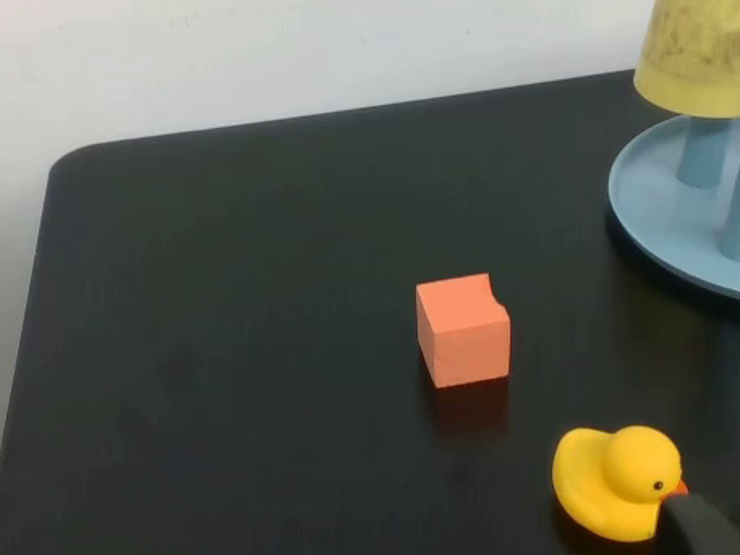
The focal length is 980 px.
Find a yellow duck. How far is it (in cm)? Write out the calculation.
Position in the image: (617, 481)
Opposite edges: (555, 488), (683, 481)
Size in the image = √((683 − 555)² + (488 − 481)²) = 128 px
True size ≈ 5.0 cm
Depth = focal length × true size / size in the image = 980 × 5.0 / 128 = 38.3 cm
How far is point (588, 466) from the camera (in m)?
0.396
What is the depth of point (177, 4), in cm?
61.1
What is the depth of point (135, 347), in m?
0.496
